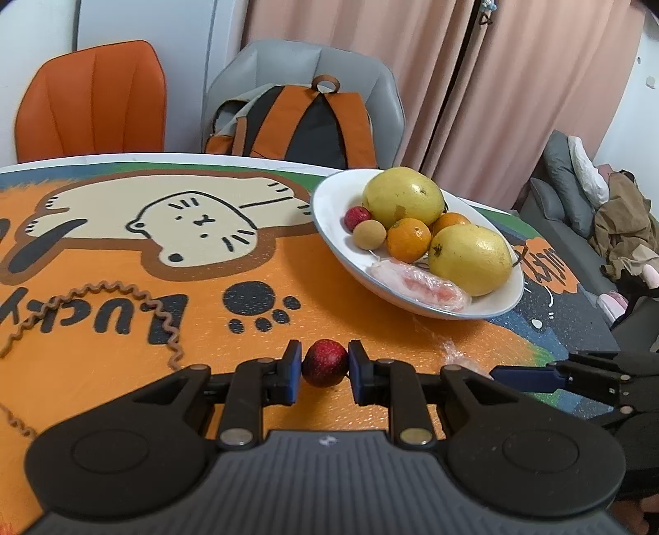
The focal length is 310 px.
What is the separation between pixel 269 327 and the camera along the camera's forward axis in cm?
19.7

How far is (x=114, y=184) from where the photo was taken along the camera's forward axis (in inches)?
10.86

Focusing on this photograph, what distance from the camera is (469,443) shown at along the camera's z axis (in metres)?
0.053

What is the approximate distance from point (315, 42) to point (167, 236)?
4.251 ft

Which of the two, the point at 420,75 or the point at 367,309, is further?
the point at 420,75

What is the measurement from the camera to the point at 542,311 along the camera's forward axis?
279 millimetres

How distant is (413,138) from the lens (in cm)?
141.1

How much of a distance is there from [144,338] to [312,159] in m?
0.488

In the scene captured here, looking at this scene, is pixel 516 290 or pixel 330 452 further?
pixel 516 290

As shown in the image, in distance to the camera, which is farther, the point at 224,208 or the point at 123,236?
the point at 224,208

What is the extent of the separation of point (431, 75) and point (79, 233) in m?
1.486

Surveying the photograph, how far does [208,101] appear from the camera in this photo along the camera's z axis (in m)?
0.592

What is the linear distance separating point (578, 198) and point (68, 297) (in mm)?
2238

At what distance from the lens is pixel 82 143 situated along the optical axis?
61.6 cm

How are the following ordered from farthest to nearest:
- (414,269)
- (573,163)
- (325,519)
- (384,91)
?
(573,163) → (384,91) → (414,269) → (325,519)

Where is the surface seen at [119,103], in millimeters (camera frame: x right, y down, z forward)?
(-582, -481, 613)

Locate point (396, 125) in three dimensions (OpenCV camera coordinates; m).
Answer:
(0.162, -0.344, 0.637)

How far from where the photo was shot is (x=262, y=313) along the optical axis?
0.668 ft

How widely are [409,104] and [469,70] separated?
14.74 inches

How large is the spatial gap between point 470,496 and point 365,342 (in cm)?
16.5

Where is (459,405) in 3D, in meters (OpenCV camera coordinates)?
(0.036, 0.036, 0.073)

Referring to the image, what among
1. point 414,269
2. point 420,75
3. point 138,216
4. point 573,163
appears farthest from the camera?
point 573,163

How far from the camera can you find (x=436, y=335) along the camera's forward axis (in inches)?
8.75
